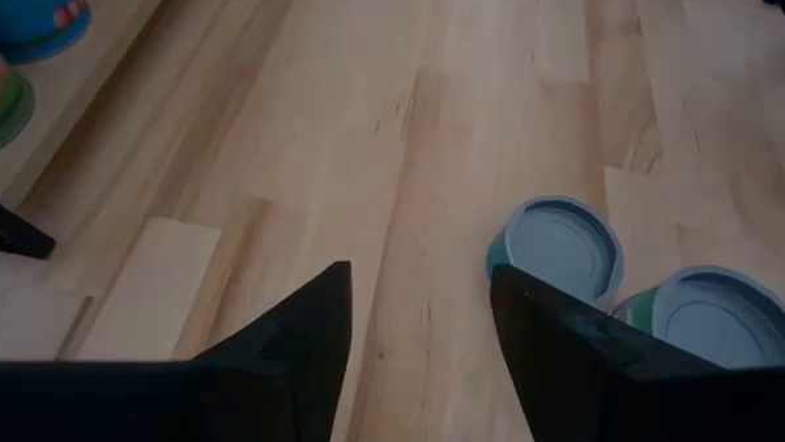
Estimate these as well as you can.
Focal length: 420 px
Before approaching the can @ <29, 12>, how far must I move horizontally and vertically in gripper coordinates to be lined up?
left 19.5 centimetres and up 7.9 centimetres
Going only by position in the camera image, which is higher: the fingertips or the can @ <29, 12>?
the can @ <29, 12>
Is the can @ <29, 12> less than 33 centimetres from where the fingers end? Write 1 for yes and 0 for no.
1
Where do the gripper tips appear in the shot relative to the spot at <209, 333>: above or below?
above
